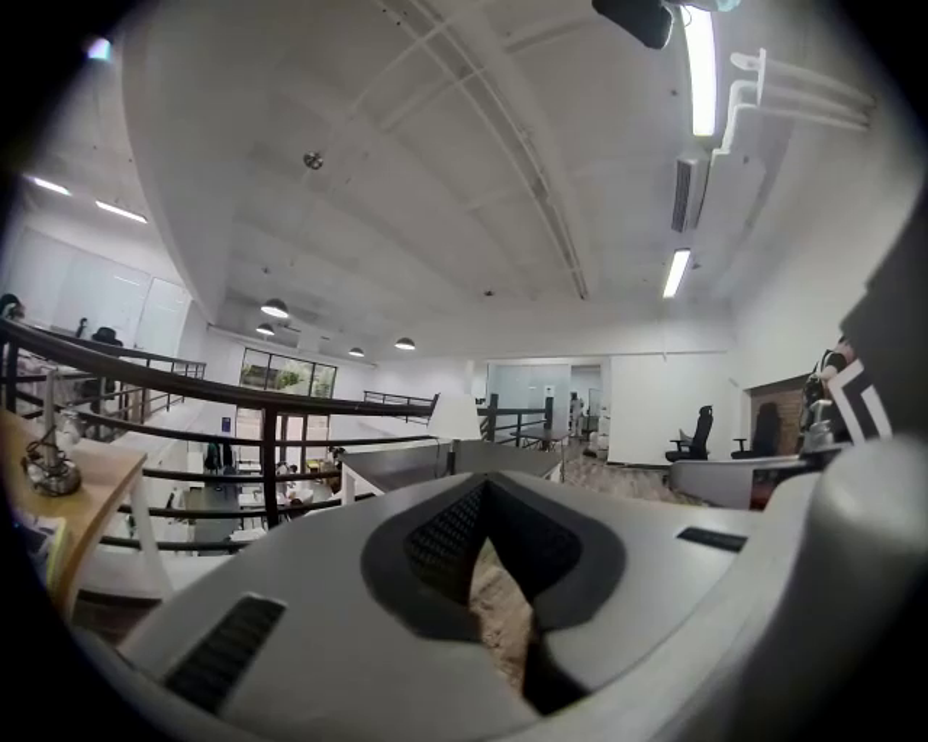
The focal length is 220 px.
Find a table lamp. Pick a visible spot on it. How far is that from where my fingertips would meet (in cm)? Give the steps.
Where the fingertips would meet: pixel (486, 468), depth ≈ 11.0 cm
Table lamp: pixel (453, 420), depth ≈ 77.0 cm
Ahead = object depth − fingertip depth = 77.0 − 11.0 = 66.0 cm
Right of the fingertips ≈ -7.4 cm
Down from the fingertips ≈ 13.8 cm
Total distance = √(ahead² + right² + down²) = √(66.0² + (-7.4)² + 13.8²) = 67.8 cm
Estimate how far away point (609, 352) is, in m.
3.858
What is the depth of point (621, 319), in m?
3.817
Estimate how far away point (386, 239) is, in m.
3.314
